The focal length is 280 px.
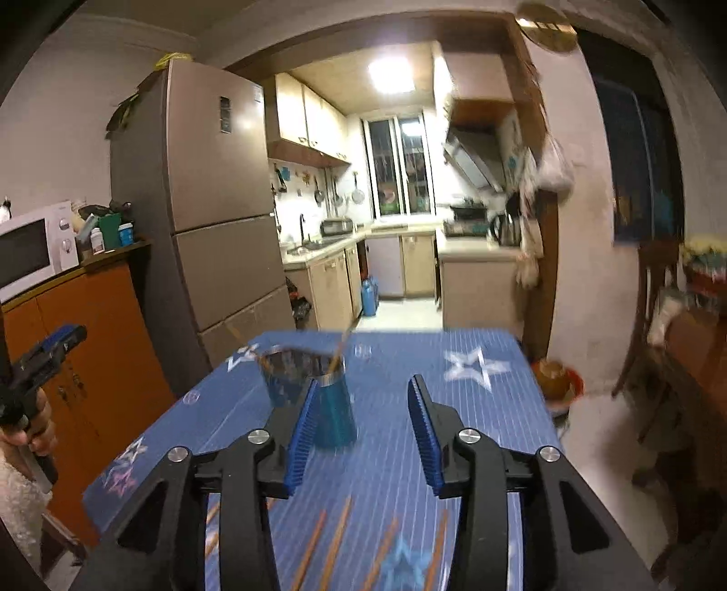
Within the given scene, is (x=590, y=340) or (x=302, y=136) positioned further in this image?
(x=302, y=136)

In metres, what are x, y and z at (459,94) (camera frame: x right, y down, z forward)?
(0.531, -1.170, 1.122)

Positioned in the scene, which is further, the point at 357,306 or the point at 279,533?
the point at 357,306

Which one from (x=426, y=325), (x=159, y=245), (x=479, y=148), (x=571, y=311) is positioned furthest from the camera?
(x=426, y=325)

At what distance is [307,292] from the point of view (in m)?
1.79

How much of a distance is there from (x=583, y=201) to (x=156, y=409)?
2065mm

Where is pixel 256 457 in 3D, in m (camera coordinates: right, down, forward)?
(-0.031, 0.043, 0.069)

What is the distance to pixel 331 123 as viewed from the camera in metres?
2.46

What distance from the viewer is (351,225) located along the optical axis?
312.8cm

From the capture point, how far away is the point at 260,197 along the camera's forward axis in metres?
1.12

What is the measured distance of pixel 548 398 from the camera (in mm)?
1048

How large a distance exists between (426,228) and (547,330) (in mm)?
1925

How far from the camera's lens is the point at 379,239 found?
298.8 cm

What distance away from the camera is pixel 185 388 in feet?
3.33

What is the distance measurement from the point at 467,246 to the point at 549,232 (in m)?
0.57

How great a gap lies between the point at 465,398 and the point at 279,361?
1.096 ft

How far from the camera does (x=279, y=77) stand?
57.76 inches

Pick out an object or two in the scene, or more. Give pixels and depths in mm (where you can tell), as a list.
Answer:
- blue star-patterned table (455,400)
- metal utensil holder (335,413): 371 mm
- wooden chair (642,326)
- microwave (37,250)
